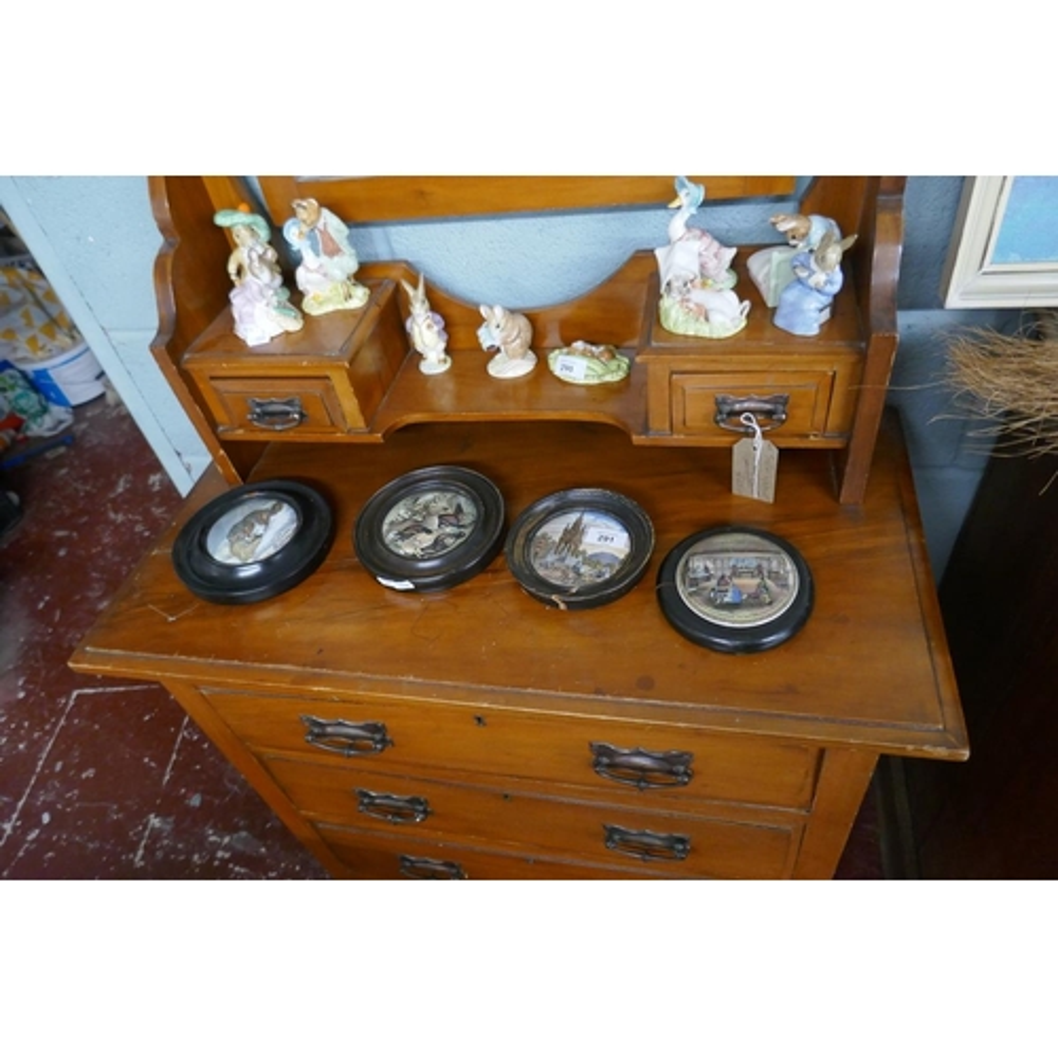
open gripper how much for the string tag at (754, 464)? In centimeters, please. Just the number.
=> 4.8
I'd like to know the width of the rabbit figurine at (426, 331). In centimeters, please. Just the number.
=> 4.2
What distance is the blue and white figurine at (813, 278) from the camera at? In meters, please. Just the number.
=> 1.041
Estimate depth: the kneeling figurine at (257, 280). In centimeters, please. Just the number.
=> 118.1
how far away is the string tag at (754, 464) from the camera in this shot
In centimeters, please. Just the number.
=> 115.5
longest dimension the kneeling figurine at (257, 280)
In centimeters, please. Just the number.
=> 14.8
